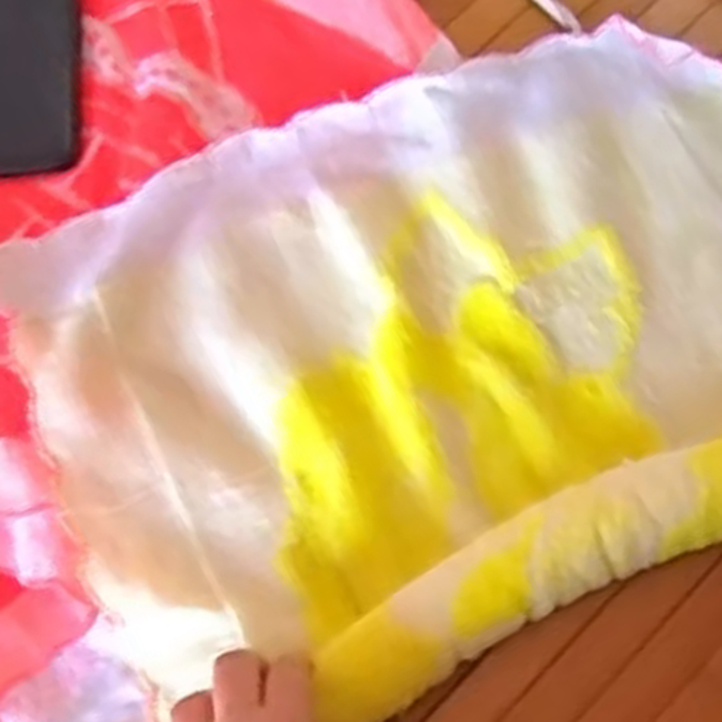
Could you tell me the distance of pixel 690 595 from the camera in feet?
1.746

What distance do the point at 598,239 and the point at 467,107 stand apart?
0.333ft

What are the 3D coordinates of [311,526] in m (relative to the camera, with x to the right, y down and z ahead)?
(-0.024, 0.081, 0.561)

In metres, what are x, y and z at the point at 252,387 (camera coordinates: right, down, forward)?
(-0.054, 0.014, 0.585)

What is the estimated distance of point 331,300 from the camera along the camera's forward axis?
59.9 centimetres

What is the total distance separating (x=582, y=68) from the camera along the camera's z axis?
0.640 m

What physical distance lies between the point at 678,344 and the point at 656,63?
0.170 meters

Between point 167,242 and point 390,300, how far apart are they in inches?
4.63

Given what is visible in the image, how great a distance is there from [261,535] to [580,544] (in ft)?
0.512

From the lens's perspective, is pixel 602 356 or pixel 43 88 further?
pixel 43 88

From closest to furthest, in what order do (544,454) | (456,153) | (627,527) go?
(627,527) < (544,454) < (456,153)

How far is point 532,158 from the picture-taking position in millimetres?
618

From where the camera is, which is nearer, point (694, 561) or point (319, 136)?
point (694, 561)

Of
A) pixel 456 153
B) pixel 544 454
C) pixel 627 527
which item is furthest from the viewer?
pixel 456 153

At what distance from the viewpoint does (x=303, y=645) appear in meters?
0.536

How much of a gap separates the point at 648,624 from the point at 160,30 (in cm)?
42.7

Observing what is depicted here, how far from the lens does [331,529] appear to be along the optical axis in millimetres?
558

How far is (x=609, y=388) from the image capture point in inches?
22.49

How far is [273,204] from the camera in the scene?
0.615m

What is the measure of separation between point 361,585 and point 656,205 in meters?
0.259

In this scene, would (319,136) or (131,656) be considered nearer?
(131,656)

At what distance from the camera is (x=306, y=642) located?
0.536 metres

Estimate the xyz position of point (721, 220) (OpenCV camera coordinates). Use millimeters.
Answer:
(195, -76, 610)
